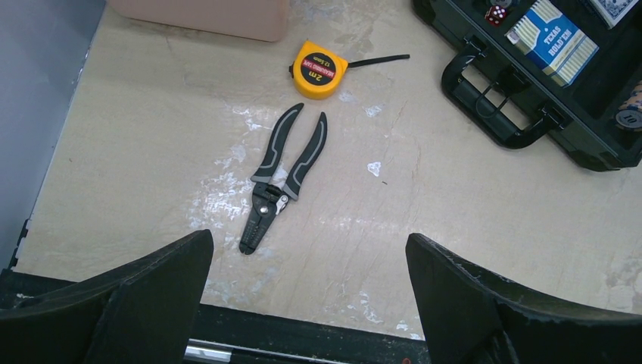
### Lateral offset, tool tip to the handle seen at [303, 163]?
Left by 0.6 inches.

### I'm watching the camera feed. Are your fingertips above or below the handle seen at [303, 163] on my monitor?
Below.

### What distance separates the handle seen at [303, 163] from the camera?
Approx. 14.2 inches.

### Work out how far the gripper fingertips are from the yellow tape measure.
Approx. 10.6 inches.

